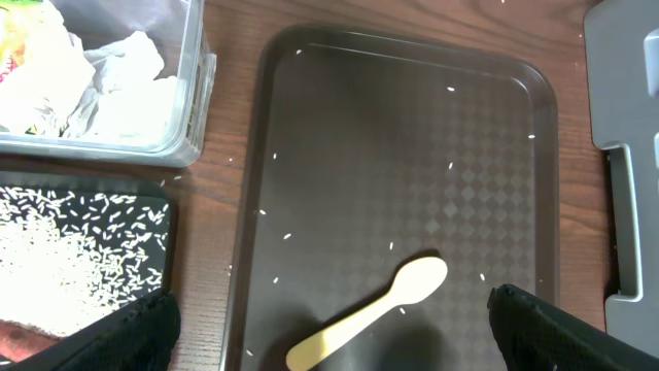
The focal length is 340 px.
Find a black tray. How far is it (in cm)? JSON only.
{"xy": [406, 124], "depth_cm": 32.7}
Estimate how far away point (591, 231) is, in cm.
34.5
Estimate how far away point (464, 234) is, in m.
0.32
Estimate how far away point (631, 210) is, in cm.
31.7
